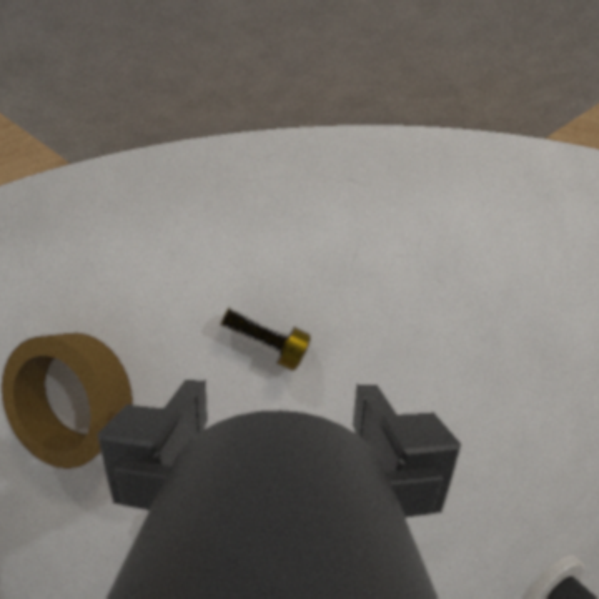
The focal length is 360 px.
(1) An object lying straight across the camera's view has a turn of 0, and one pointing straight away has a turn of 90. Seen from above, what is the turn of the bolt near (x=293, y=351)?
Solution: approx. 25°
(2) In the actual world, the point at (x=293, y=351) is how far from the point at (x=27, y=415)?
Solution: approx. 22 centimetres
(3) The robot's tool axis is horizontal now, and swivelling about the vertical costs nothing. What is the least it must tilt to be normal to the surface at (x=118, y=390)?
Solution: approx. 0°
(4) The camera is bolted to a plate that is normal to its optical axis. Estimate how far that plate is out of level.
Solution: approx. 4°
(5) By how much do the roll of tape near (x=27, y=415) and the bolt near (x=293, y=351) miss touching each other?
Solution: approx. 9 centimetres
